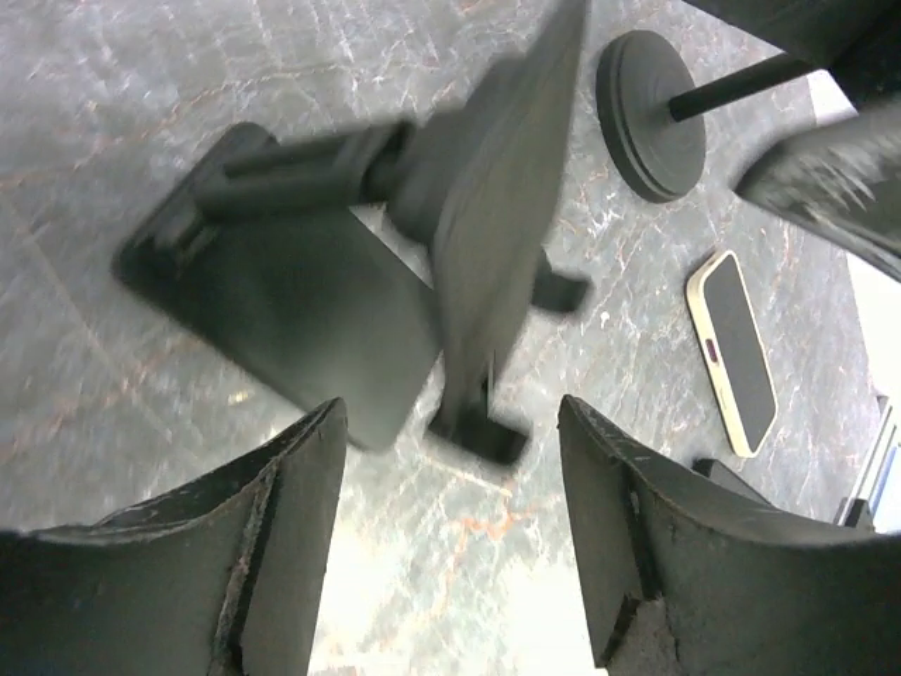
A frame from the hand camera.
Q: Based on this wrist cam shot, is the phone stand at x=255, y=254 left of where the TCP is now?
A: Yes.
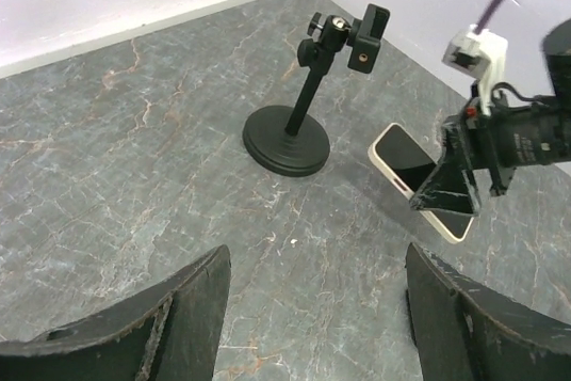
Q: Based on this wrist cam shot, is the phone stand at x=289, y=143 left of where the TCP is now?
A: Yes.
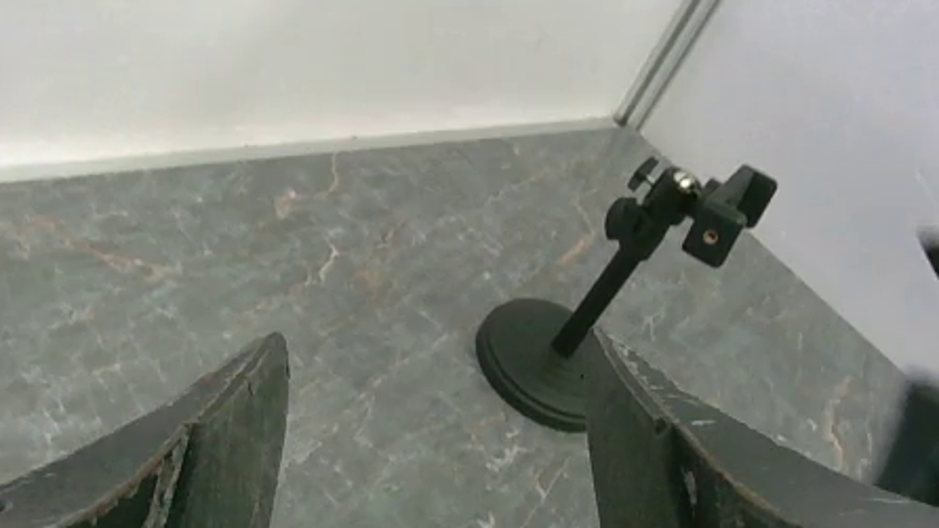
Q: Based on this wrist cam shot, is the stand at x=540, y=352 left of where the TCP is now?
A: No.
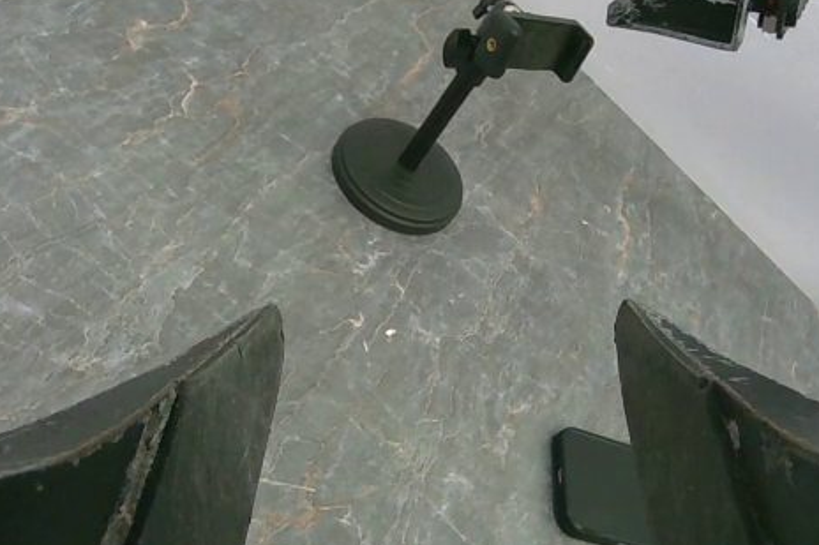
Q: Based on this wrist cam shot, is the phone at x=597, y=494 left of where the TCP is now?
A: No.
